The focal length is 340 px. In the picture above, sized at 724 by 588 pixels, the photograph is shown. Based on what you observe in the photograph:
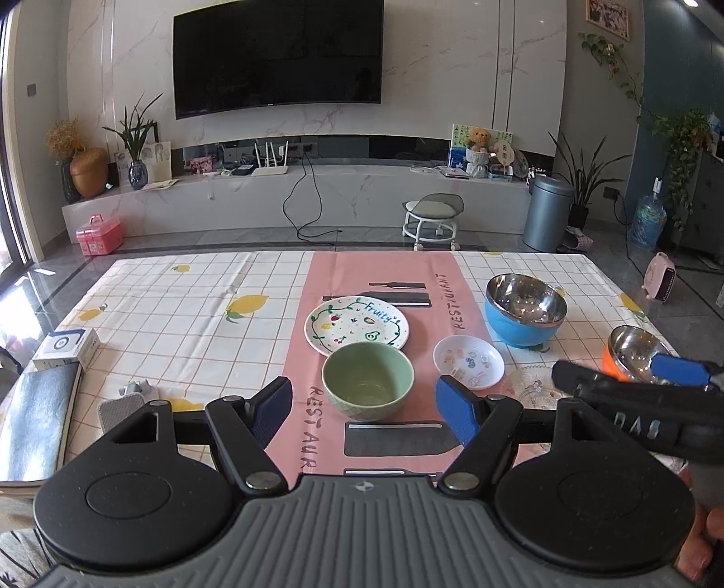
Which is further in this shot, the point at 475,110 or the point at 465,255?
the point at 475,110

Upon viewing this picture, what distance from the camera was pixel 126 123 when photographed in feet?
4.94

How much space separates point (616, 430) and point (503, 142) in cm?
211.7

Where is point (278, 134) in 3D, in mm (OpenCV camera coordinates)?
(-500, -990, 1770)

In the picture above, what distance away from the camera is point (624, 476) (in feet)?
0.16

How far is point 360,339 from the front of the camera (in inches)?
18.52

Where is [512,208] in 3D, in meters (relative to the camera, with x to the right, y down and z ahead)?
(0.865, -0.545, 1.780)

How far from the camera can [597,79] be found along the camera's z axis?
4.858ft

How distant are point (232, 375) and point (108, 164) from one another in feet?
7.67

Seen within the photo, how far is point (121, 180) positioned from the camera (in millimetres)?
1776

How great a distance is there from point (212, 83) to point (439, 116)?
4.359ft

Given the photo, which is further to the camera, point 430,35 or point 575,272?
point 430,35

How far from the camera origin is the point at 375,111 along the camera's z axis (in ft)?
5.61

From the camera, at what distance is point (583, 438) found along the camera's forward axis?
7.7cm

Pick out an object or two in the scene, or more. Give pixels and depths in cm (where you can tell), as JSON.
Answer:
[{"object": "blue steel-lined bowl", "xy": [525, 310]}, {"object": "dark book", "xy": [39, 416]}, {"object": "fruit-painted plate", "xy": [356, 323], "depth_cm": 50.0}, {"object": "green bowl", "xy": [367, 379], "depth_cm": 39.7}, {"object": "small white dish", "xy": [468, 361], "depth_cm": 43.8}, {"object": "small white box", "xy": [67, 348]}]

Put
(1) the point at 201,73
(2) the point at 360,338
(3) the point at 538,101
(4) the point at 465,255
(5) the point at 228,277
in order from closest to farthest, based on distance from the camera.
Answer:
1. (2) the point at 360,338
2. (5) the point at 228,277
3. (4) the point at 465,255
4. (1) the point at 201,73
5. (3) the point at 538,101

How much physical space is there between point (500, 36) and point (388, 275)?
1875 mm

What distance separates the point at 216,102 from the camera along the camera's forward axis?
5.087 feet
